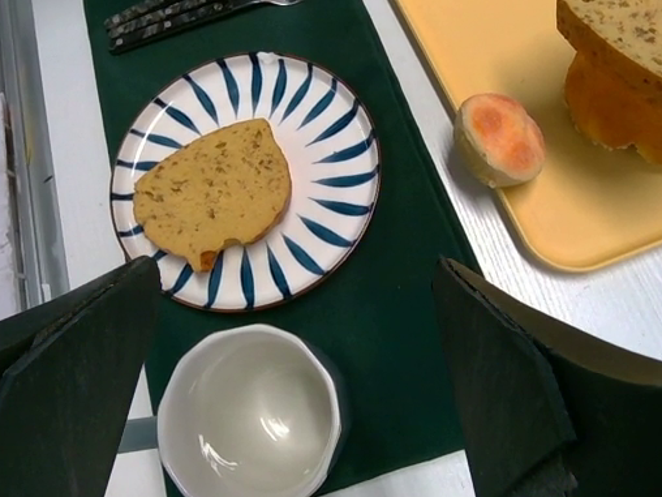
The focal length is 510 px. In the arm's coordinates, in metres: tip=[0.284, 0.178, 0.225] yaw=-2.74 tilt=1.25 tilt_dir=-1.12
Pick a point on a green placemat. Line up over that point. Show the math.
Green placemat: at (370, 316)
Where the gripper would land: (348, 345)
Gap right in the picture ≈ 0.015 m
Gap up in the picture ≈ 0.019 m
Picture right, in the arm's axes = (cos(yaw), sin(yaw)) = (cos(-2.74), sin(-2.74)) = (-0.920, -0.391)
Picture up, in the arm's axes = (-sin(yaw), cos(yaw)) = (0.391, -0.920)
Move = gap right · picture right + gap up · picture up = 0.015 · (-0.920, -0.391) + 0.019 · (0.391, -0.920) = (-0.006, -0.023) m
Target = tip + move = (0.284, 0.178) + (-0.006, -0.023) = (0.278, 0.155) m
Length of the move = √((-0.006)² + (-0.023)²) = 0.024 m
Lined up to begin with (within 0.02 m)? 0.024 ≥ 0.02, so no
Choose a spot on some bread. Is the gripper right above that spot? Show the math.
Bread: at (216, 196)
Where the gripper would land: (348, 345)
Gap right in the picture ≈ -0.088 m
Gap up in the picture ≈ 0.098 m
Picture right, in the arm's axes = (cos(yaw), sin(yaw)) = (cos(-2.74), sin(-2.74)) = (-0.920, -0.391)
Picture up, in the arm's axes = (-sin(yaw), cos(yaw)) = (0.391, -0.920)
Move = gap right · picture right + gap up · picture up = -0.088 · (-0.920, -0.391) + 0.098 · (0.391, -0.920) = (0.119, -0.056) m
Target = tip + move = (0.284, 0.178) + (0.119, -0.056) = (0.403, 0.122) m
Length of the move = √(0.119² + (-0.056)²) = 0.132 m
Lined up (within 0.02 m)? 0.132 ≥ 0.02, so no
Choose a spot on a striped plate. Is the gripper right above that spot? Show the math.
Striped plate: at (323, 131)
Where the gripper would land: (348, 345)
Gap right in the picture ≈ -0.015 m
Gap up in the picture ≈ 0.155 m
Picture right, in the arm's axes = (cos(yaw), sin(yaw)) = (cos(-2.74), sin(-2.74)) = (-0.920, -0.391)
Picture up, in the arm's axes = (-sin(yaw), cos(yaw)) = (0.391, -0.920)
Move = gap right · picture right + gap up · picture up = -0.015 · (-0.920, -0.391) + 0.155 · (0.391, -0.920) = (0.074, -0.137) m
Target = tip + move = (0.284, 0.178) + (0.074, -0.137) = (0.358, 0.041) m
Length of the move = √(0.074² + (-0.137)²) = 0.156 m
Lined up (within 0.02 m)? 0.156 ≥ 0.02, so no
